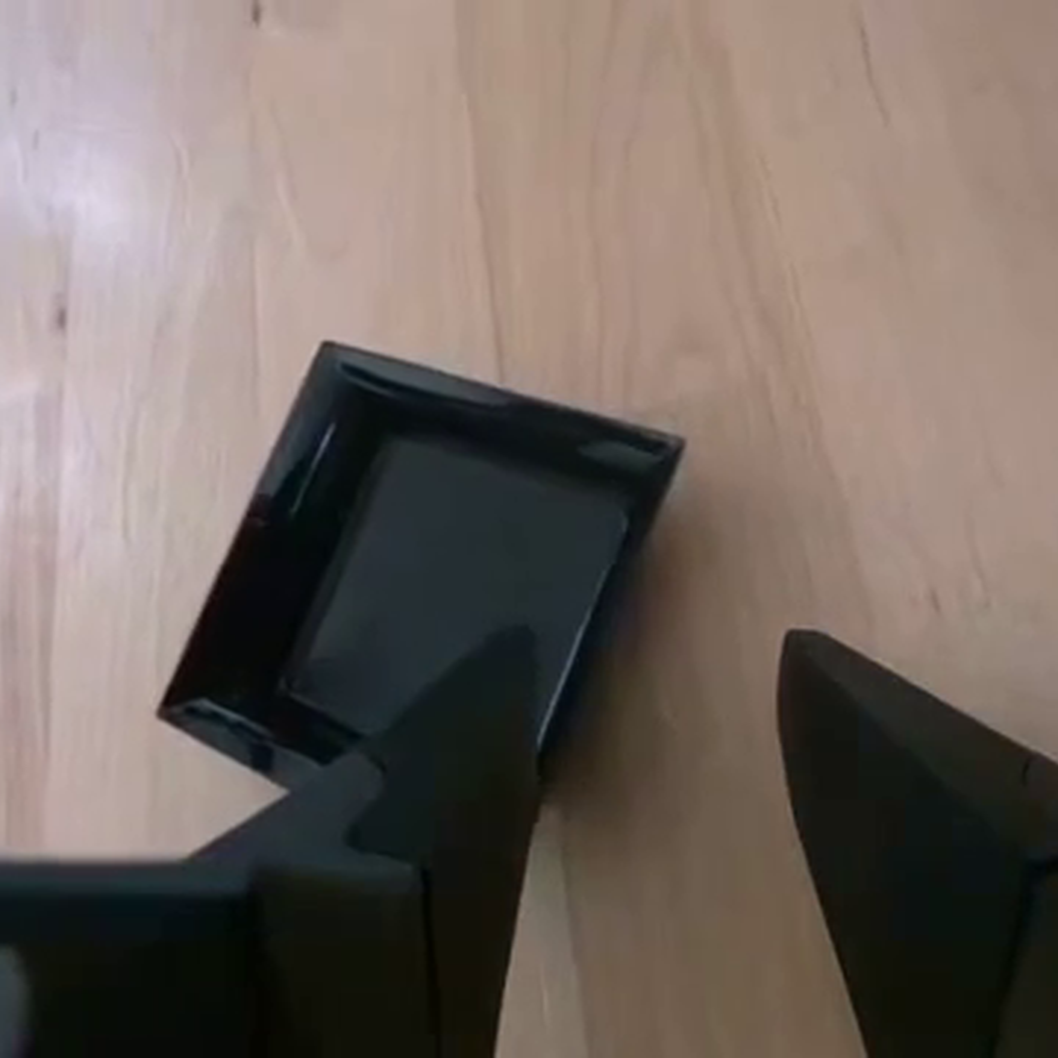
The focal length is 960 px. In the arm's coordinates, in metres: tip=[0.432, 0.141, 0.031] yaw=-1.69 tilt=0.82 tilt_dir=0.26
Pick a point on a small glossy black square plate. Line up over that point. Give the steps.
Small glossy black square plate: pixel (448, 518)
Going straight down, the gripper lands at: (711, 729)
Offset right in the image ≈ -0.036 m
Offset up in the image ≈ 0.032 m
Image right, in the arm's axes = (cos(yaw), sin(yaw)) = (cos(-1.69), sin(-1.69)) = (-0.119, -0.993)
Image up, in the arm's axes = (-sin(yaw), cos(yaw)) = (0.993, -0.119)
Move = offset right × image right + offset up × image up = -0.036 × (-0.119, -0.993) + 0.032 × (0.993, -0.119) = (0.036, 0.032) m
New position = tip + move = (0.432, 0.141) + (0.036, 0.032) = (0.468, 0.173) m
Distance to move = √(0.036² + 0.032²) = 0.048 m
Lined up to begin with (within 0.02 m)? 0.048 ≥ 0.02, so no
